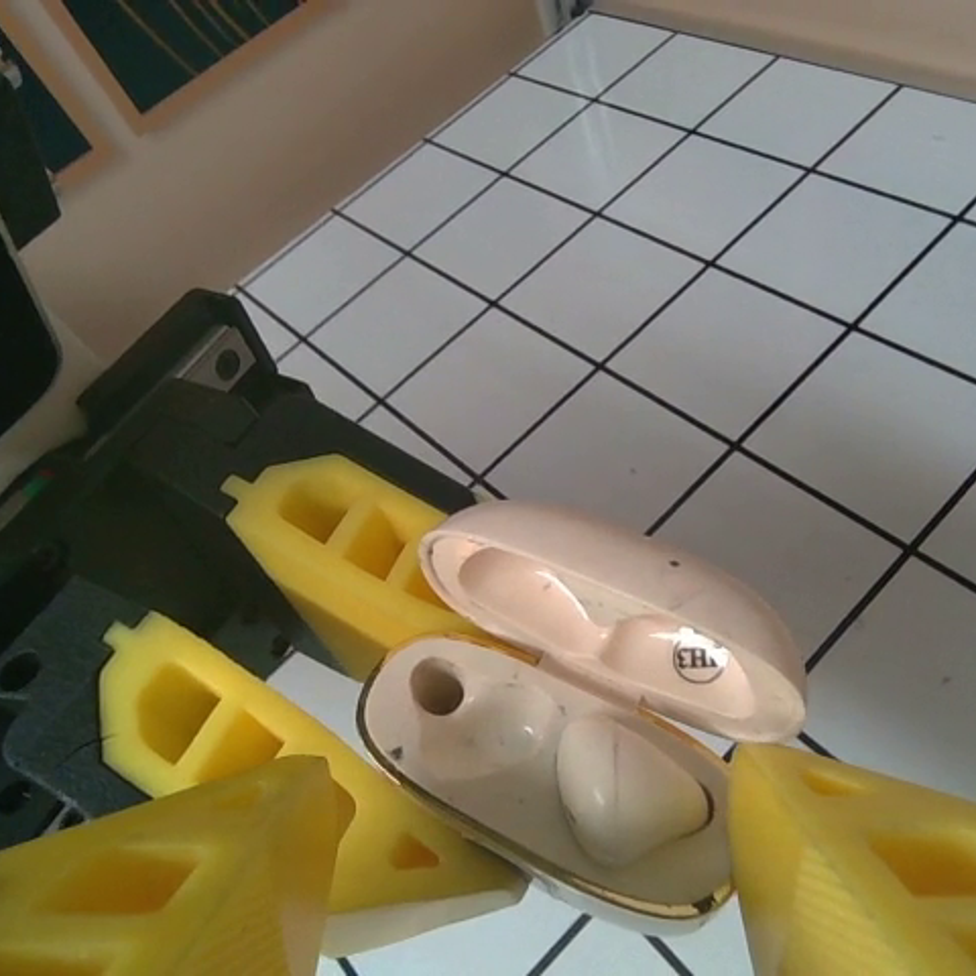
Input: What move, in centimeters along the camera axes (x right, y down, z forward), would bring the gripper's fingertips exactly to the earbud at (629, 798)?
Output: (1.2, 0.1, 0.1)
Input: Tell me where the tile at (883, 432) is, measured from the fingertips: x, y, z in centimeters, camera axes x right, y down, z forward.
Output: (18.5, -6.7, 30.7)
